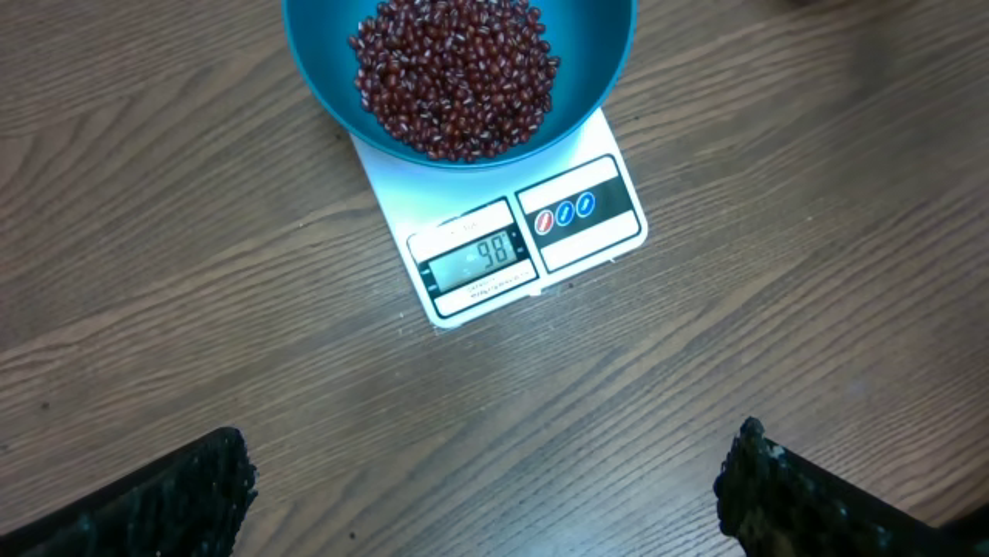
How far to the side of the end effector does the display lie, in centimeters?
left 1.3 centimetres
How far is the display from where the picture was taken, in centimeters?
31.5 centimetres
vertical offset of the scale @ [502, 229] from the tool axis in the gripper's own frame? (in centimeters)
down 3.8 centimetres
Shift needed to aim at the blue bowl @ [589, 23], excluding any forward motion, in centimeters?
right 5.3 centimetres and up 7.8 centimetres
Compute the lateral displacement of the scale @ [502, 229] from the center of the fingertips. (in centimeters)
right 0.5 centimetres
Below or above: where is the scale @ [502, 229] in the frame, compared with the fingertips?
above
